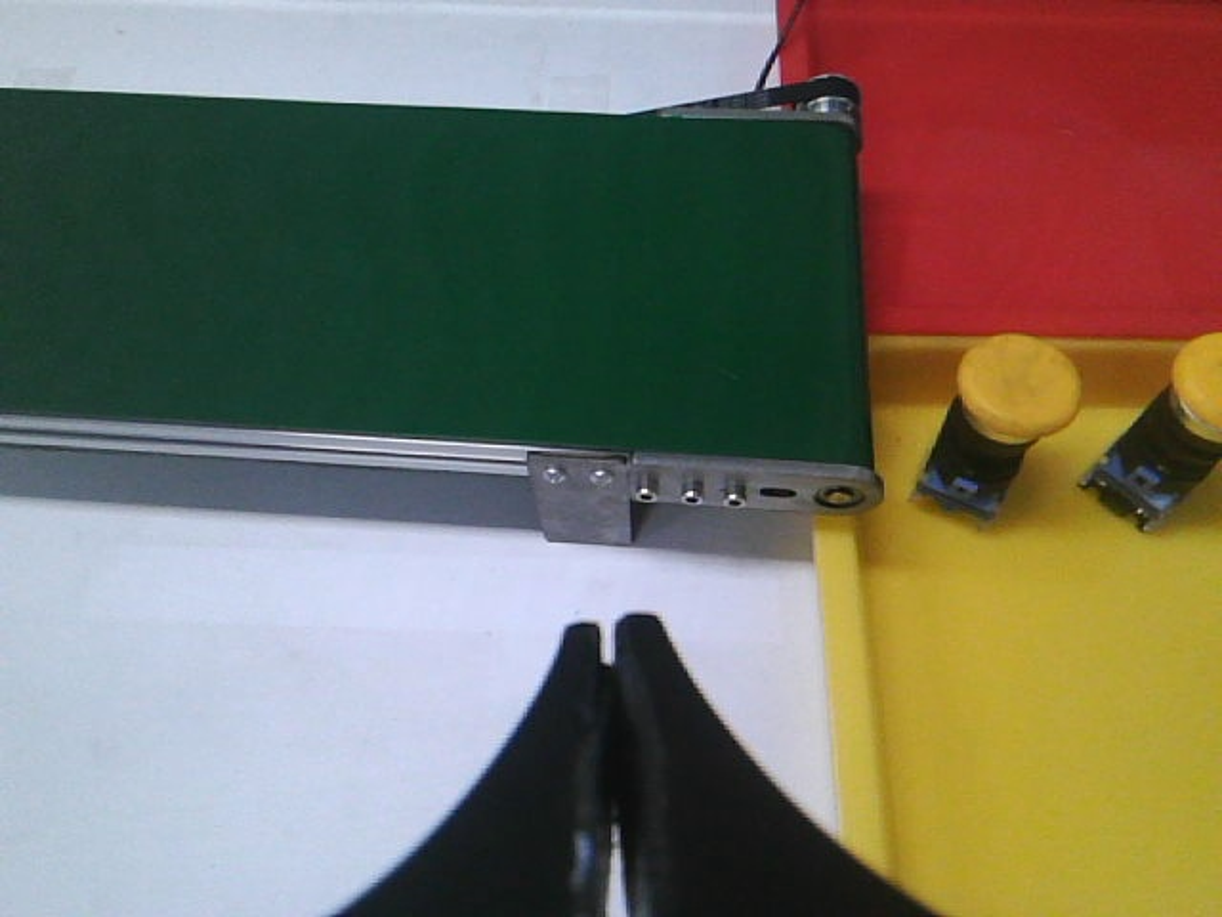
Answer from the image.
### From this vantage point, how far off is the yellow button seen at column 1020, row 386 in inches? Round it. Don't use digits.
twelve inches

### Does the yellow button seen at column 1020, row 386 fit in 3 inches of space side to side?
yep

